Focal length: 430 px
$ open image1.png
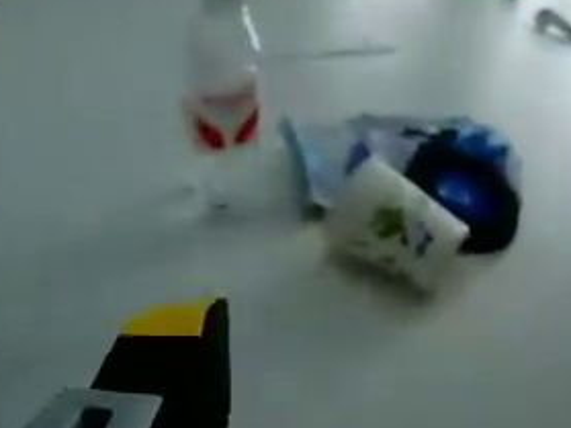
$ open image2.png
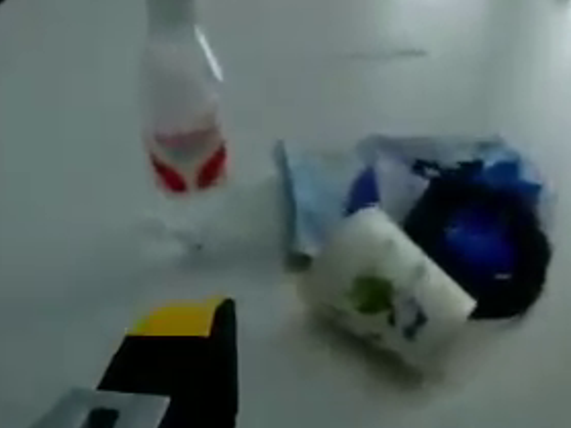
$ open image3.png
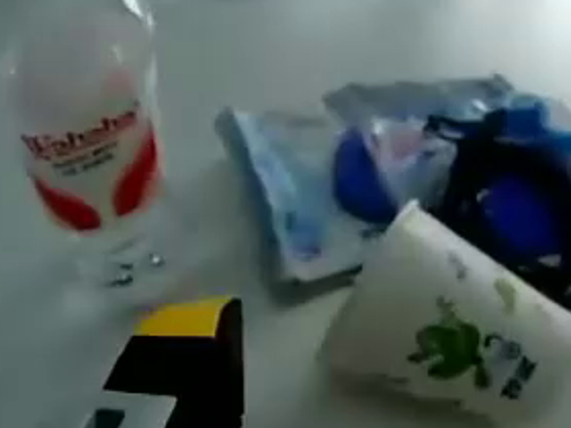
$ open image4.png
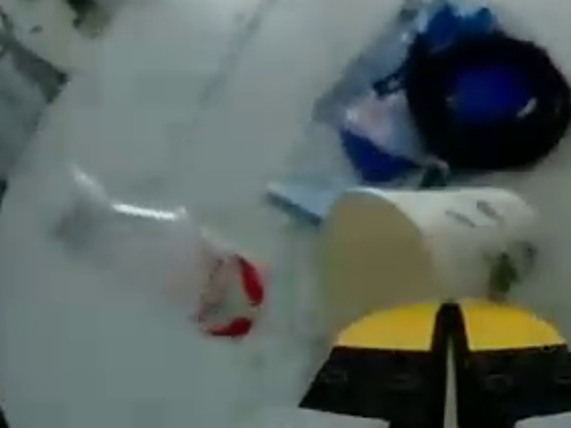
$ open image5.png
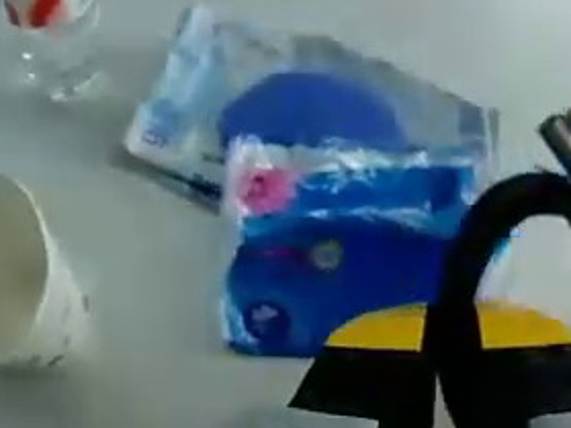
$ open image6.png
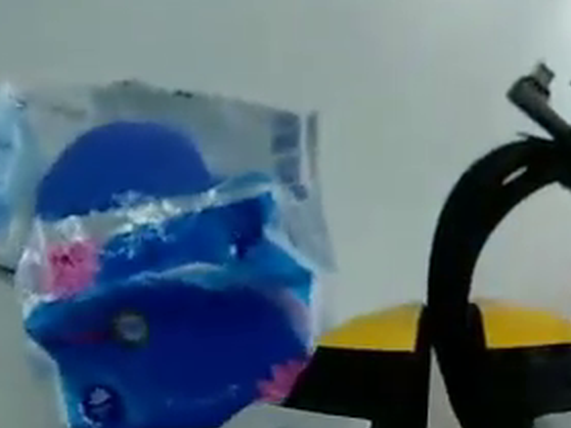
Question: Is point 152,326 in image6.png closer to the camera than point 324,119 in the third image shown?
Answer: yep

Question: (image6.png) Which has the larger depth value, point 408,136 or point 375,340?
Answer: point 408,136

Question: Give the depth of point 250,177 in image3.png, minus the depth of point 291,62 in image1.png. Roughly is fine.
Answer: -34 cm

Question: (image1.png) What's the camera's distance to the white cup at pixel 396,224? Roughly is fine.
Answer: 27 cm

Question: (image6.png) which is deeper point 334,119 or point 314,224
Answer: point 334,119

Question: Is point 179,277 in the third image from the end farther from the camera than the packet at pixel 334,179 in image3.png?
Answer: nope

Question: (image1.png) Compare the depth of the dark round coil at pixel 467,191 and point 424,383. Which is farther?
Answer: the dark round coil at pixel 467,191

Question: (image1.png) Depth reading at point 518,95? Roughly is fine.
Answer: 55 cm

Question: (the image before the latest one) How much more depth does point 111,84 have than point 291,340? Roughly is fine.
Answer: 5 cm

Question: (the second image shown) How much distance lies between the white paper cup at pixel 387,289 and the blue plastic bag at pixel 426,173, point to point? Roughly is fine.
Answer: 12 cm

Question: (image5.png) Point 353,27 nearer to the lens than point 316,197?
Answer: nope

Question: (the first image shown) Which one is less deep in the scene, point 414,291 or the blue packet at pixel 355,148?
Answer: point 414,291

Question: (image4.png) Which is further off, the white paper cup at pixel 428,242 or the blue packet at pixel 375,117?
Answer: the blue packet

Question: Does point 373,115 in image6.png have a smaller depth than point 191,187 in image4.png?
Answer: yep

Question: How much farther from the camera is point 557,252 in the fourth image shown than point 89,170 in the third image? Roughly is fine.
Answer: 8 cm

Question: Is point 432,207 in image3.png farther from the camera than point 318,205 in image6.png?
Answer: nope

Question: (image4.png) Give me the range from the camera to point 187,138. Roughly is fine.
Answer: 47 cm

